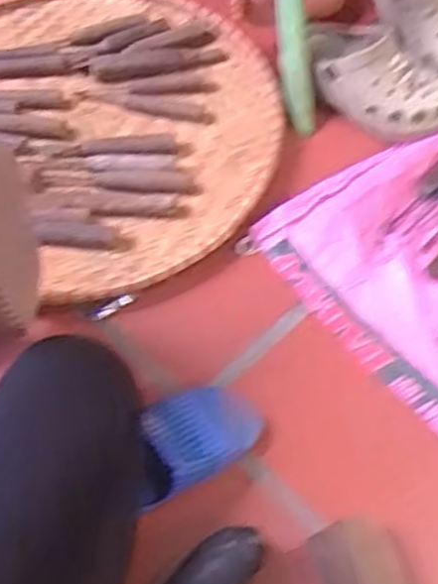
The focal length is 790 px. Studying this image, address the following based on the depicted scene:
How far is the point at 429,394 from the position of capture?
2.579 ft

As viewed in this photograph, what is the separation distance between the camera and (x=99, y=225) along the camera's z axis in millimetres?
876

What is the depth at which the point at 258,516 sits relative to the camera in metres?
0.733

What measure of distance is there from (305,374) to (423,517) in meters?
0.178

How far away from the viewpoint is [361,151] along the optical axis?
94.5cm

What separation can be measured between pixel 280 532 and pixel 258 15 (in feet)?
2.075

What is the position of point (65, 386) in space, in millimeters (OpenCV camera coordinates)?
(-133, 82, 687)

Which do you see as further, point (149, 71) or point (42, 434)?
point (149, 71)

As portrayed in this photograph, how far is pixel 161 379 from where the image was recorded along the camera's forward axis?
0.829 m

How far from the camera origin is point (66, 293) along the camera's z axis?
33.17 inches

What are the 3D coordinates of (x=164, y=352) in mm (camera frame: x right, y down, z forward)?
(-58, 64, 836)

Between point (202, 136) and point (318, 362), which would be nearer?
point (318, 362)

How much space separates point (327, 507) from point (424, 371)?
0.549 feet

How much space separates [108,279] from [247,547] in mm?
326

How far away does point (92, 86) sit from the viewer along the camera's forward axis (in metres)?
1.009

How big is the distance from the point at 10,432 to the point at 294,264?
0.360 m

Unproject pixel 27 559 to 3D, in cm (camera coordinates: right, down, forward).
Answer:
(-15.5, 21.7, 64.6)

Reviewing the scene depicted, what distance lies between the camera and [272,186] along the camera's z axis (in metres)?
0.903

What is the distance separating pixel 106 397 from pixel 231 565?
0.585ft

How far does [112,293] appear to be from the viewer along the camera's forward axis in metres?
0.844

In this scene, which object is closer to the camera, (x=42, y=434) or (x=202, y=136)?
(x=42, y=434)

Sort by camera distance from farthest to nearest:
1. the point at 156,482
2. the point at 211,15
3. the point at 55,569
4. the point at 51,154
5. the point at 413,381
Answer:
the point at 211,15, the point at 51,154, the point at 413,381, the point at 156,482, the point at 55,569

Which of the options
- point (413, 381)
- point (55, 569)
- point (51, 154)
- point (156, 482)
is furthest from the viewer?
point (51, 154)
